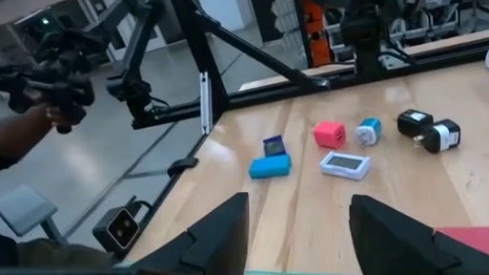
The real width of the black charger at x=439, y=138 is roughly 3.6 cm.
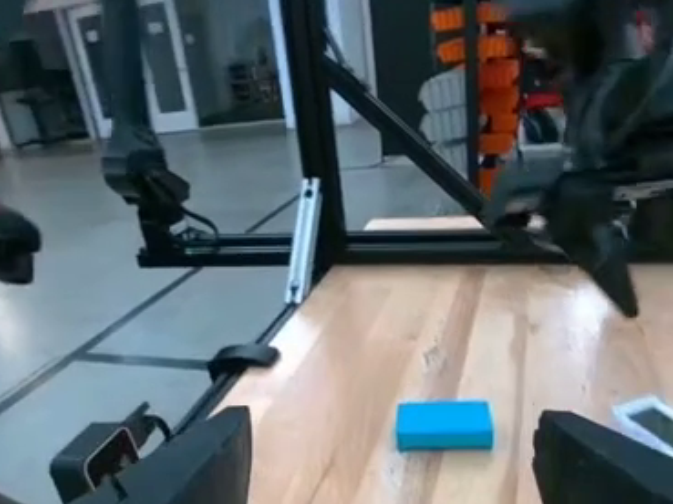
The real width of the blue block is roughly 3.1 cm.
